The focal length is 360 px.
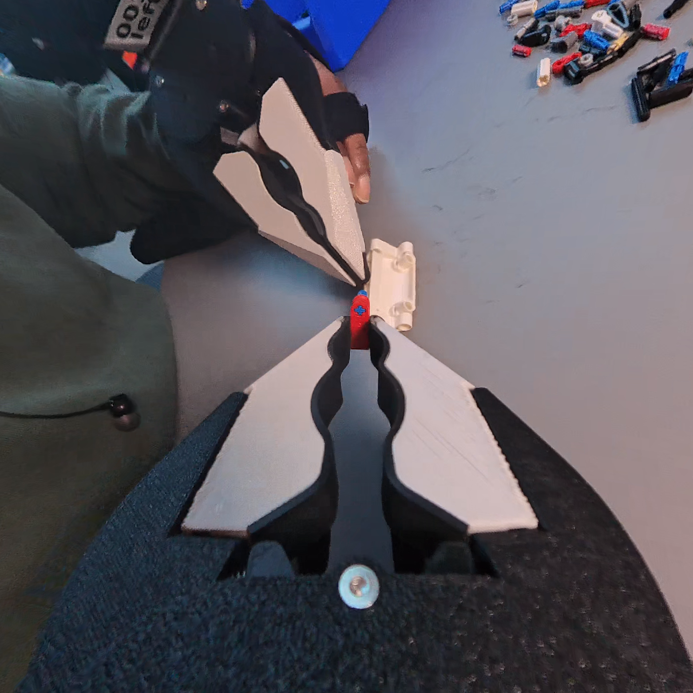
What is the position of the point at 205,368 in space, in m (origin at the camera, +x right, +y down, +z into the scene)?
(-0.101, 0.017, 0.264)

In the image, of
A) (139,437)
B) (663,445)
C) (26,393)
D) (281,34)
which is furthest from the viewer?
(139,437)

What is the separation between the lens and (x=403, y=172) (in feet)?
0.828

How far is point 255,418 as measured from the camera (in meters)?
0.087

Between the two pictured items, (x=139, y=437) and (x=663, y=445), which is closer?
(x=663, y=445)

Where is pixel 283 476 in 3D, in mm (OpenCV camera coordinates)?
(-12, 26, 72)

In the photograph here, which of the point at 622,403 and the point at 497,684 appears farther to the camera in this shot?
the point at 622,403

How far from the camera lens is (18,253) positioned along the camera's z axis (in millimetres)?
251

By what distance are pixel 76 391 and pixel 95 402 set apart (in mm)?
12

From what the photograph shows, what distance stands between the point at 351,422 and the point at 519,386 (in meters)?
0.081

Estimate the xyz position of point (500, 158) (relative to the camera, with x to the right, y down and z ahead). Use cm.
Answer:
(9.3, -11.2, 21.3)

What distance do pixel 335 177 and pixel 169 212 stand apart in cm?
27.6

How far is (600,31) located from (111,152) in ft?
1.274

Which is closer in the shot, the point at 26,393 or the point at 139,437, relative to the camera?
the point at 26,393

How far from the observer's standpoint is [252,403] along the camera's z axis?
0.092 m

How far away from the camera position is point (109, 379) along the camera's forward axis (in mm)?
240

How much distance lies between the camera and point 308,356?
0.360ft

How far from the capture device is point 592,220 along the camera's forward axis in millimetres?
165

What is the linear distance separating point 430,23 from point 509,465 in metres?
0.407

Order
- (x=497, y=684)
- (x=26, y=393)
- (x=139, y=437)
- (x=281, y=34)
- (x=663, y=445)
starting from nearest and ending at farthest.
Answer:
(x=497, y=684) → (x=663, y=445) → (x=281, y=34) → (x=26, y=393) → (x=139, y=437)

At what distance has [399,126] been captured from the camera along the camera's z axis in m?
0.281

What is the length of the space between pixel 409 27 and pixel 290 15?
249 millimetres

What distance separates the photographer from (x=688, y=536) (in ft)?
0.337
